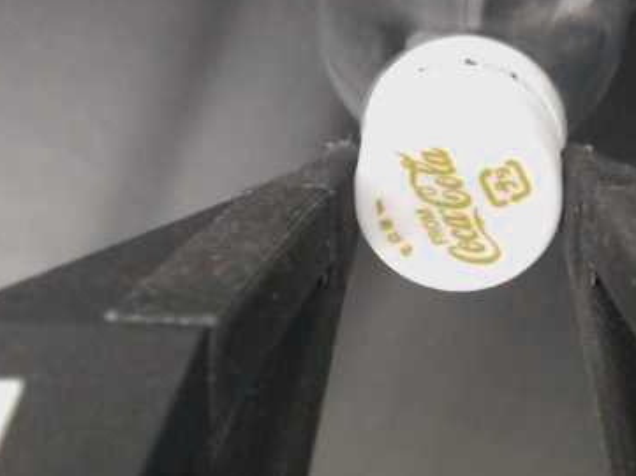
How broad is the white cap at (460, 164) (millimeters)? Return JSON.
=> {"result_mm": 27}
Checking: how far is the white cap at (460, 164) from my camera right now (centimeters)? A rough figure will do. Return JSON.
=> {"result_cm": 15}
